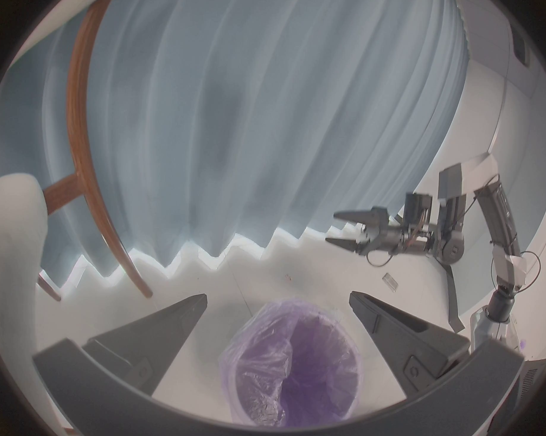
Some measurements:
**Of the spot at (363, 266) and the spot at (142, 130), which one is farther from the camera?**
spot at (363, 266)

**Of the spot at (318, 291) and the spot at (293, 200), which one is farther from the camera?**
spot at (293, 200)

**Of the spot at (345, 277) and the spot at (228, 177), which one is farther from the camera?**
spot at (345, 277)

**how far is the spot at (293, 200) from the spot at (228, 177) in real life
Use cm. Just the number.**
40.2

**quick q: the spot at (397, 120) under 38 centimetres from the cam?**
No.

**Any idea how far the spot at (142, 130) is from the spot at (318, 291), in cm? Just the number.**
76.0

